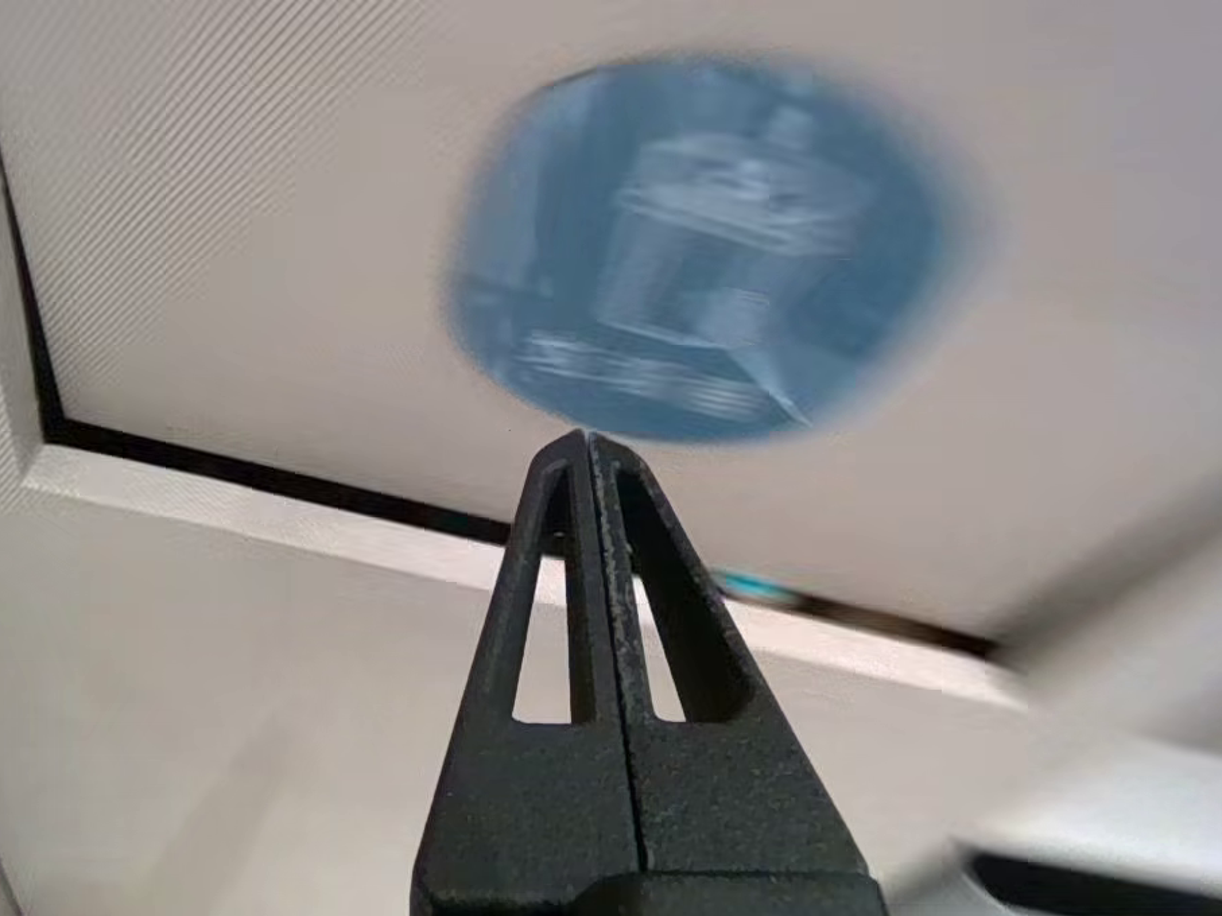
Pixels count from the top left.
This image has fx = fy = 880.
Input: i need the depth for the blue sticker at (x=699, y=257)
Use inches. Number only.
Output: 6.8
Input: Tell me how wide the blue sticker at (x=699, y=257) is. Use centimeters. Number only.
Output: 9.3
